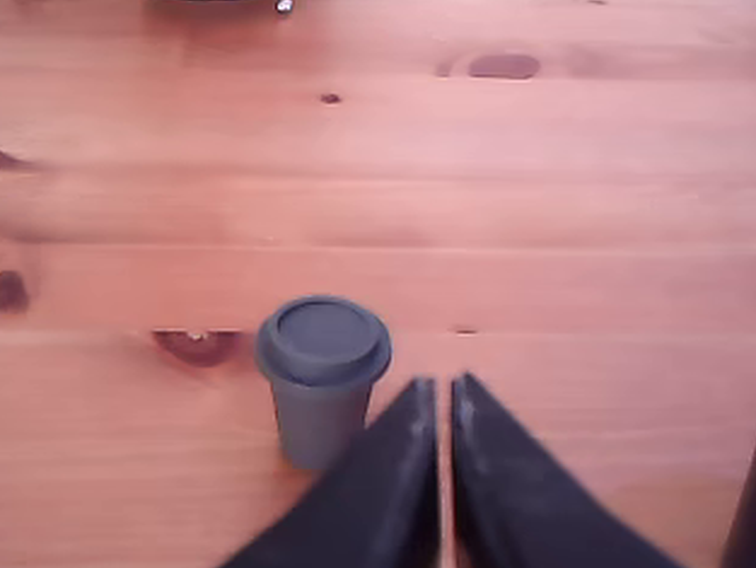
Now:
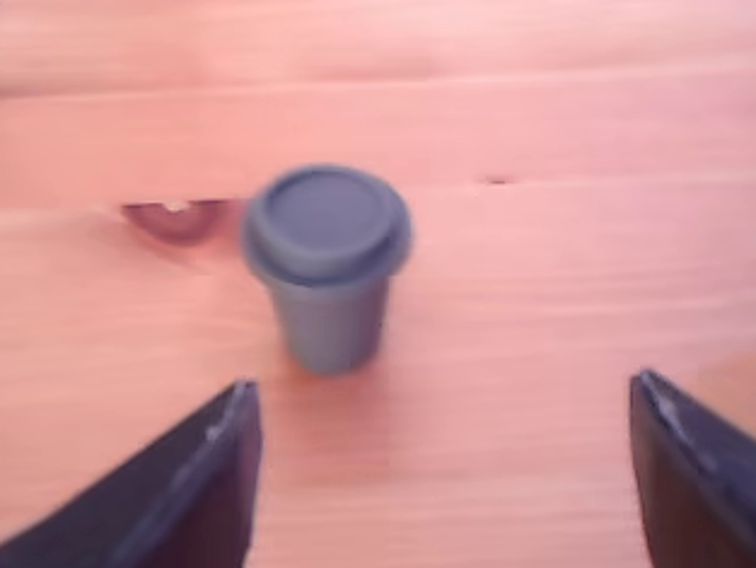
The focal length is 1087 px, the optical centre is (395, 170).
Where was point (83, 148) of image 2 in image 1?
[122, 285]
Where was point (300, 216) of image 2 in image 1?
[304, 331]
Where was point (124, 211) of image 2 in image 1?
[154, 336]
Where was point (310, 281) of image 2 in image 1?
[307, 382]
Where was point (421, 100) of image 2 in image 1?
[405, 264]
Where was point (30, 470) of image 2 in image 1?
[63, 531]
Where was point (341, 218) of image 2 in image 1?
[333, 335]
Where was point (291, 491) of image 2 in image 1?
hidden
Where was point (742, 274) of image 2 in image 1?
[661, 416]
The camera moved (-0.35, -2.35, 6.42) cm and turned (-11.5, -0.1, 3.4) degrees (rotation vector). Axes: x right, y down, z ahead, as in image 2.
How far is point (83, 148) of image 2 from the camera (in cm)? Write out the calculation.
Match in image 1: (122, 285)
Lens distortion: small
Without the rotation = (122, 285) rotated by (11.5, 0.1, -3.4) degrees = (125, 82)
Parallax in y = 82 − 148 = -66 px
Pixels from centre = 82 − 170 = -88 px
Depth = (focal length × move down − pixels from centre × move ahead) / parallax = (1087 × (-2.35) − (-88) × 6.42) / (-66) = (-2554.45 − (-564.96)) / (-66) = -1989.49 / (-66) = 30.1 cm
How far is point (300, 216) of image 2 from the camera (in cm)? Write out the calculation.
Match in image 1: (304, 331)
Lens distortion: small
Without the rotation = (304, 331) rotated by (11.5, 0.1, -3.4) degrees = (310, 117)
Parallax in y = 117 − 216 = -99 px
Pixels from centre = 117 − 170 = -53 px
Depth = (focal length × move down − pixels from centre × move ahead) / parallax = (1087 × (-2.35) − (-53) × 6.42) / (-99) = (-2554.45 − (-340.26)) / (-99) = -2214.19 / (-99) = 22.4 cm
